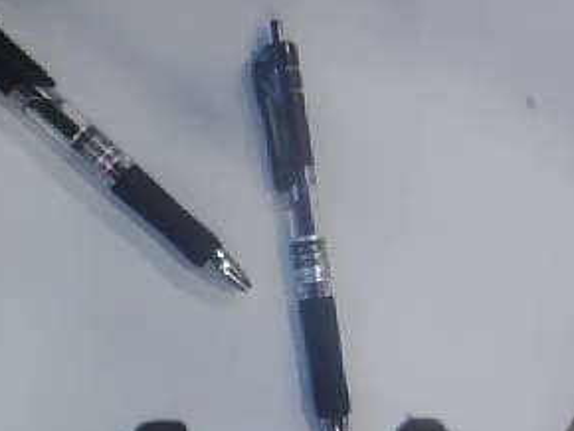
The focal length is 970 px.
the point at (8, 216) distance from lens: 306 millimetres
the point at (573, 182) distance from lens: 349 millimetres
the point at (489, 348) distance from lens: 332 millimetres
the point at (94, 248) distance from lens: 310 millimetres
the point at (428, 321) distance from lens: 329 millimetres
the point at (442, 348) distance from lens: 329 millimetres
